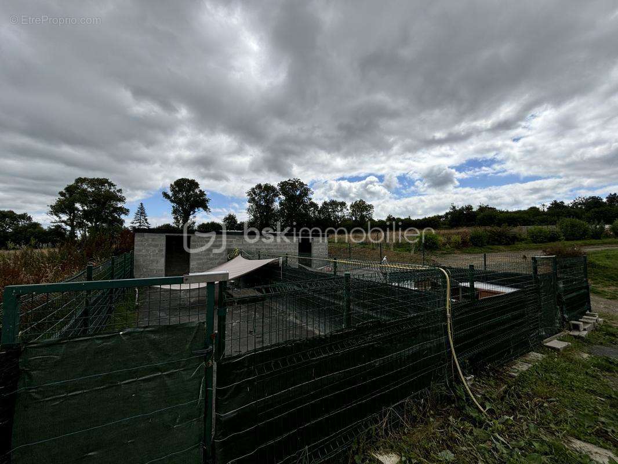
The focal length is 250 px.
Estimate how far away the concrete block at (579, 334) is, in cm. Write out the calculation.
Endpoints: (569, 334), (588, 333)
True size: about 34.5 cm
Size in the image = sqrt((588 - 569)^2 + (334 - 333)^2) = 19 px
Depth = focal length * true size / size in the image = 250 * 34.5 / 19 = 453.9 cm
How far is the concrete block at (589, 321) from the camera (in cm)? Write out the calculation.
Endpoints: (578, 319), (600, 319)
True size: about 44.8 cm
Size in the image = 600 - 578 = 22 px
Depth = focal length * true size / size in the image = 250 * 44.8 / 22 = 509.1 cm
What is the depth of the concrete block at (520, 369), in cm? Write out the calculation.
Endpoints: (508, 374), (527, 362)
True size: about 31.1 cm
Size in the image = sqrt((527 - 508)^2 + (374 - 362)^2) = 22 px
Depth = focal length * true size / size in the image = 250 * 31.1 / 22 = 353.4 cm
